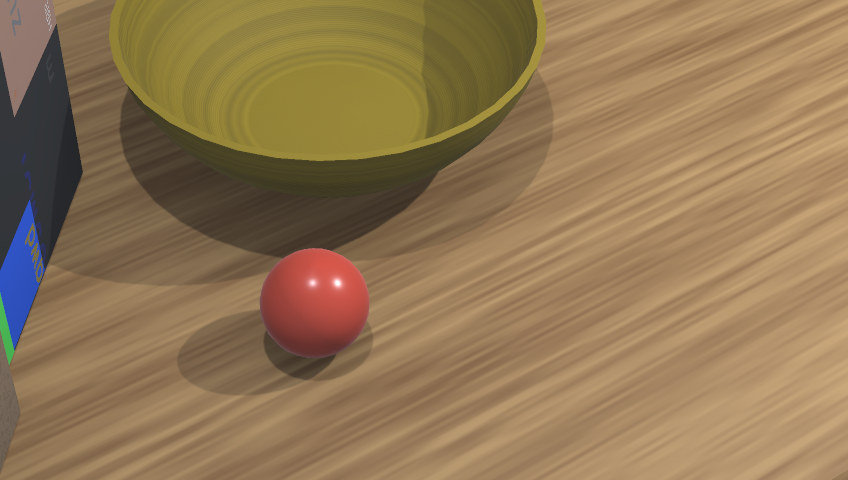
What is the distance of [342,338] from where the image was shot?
47.4 cm

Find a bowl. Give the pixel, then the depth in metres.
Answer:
(327, 84), 0.584 metres

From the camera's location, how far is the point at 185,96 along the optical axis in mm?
561

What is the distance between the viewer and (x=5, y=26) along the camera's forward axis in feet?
1.498

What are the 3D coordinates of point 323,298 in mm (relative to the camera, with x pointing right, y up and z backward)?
(-30, -18, -468)

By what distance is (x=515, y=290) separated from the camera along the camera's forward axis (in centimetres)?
51.4

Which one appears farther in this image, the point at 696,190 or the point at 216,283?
the point at 696,190

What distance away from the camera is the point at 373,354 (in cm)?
49.2

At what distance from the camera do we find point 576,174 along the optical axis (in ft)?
1.825

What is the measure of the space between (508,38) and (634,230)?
8.6cm

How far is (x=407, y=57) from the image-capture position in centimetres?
59.3

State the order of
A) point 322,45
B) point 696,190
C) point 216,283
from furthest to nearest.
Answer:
1. point 322,45
2. point 696,190
3. point 216,283

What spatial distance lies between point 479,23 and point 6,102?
190mm

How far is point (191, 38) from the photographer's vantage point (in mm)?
577

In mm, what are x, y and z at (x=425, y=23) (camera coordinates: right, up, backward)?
(1, 83, -593)

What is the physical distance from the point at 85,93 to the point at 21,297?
11.8 cm

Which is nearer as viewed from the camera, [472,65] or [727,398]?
[727,398]

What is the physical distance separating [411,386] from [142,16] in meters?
0.175
